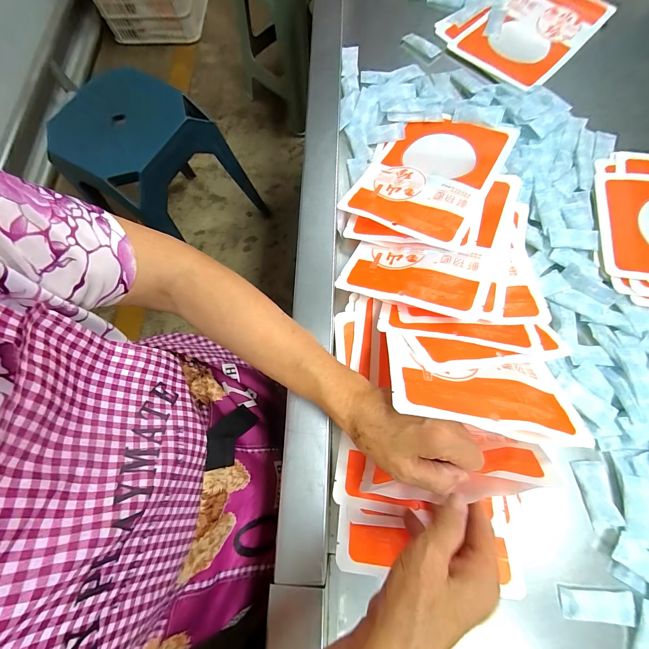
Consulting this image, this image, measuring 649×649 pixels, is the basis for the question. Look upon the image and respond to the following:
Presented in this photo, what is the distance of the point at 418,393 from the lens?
0.854 ft

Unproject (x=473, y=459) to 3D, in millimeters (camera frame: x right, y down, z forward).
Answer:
(120, 108, 241)

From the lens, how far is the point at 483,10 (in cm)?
53.6

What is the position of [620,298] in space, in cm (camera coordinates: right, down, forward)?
(37.0, -3.2, 37.6)

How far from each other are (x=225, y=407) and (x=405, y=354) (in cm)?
24.0

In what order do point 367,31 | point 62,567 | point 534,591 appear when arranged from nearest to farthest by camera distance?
point 62,567, point 534,591, point 367,31

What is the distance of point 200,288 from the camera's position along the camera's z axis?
278 mm

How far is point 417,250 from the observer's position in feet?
1.227

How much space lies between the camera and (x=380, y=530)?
296mm

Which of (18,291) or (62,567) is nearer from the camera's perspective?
(62,567)

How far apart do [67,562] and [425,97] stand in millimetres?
641

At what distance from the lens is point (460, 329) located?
1.077 ft

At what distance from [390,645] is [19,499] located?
0.225 meters

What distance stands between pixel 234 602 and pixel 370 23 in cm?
104.7

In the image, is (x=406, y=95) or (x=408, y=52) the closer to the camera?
(x=406, y=95)

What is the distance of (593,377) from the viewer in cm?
35.5

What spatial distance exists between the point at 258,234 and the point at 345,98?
75.7cm

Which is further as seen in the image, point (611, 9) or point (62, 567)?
point (611, 9)

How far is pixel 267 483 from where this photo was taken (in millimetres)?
390

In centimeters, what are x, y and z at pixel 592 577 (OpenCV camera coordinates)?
(28.1, 26.6, 31.6)

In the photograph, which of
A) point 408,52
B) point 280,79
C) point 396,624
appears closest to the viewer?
point 396,624

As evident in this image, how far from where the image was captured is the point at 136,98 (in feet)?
2.406

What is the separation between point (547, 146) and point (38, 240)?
23.78 inches
